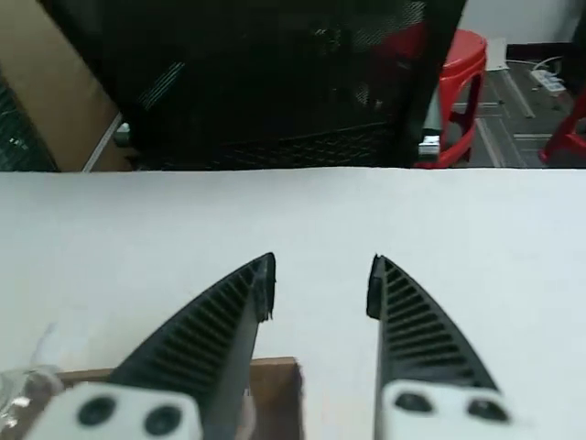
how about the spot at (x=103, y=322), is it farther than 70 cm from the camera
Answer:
Nope.
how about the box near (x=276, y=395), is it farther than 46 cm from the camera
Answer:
Nope.
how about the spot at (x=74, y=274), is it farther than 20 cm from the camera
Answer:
Yep.
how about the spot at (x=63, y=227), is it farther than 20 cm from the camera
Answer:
Yep.
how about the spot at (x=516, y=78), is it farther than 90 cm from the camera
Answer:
Yep.
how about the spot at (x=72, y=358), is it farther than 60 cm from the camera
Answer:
Nope.
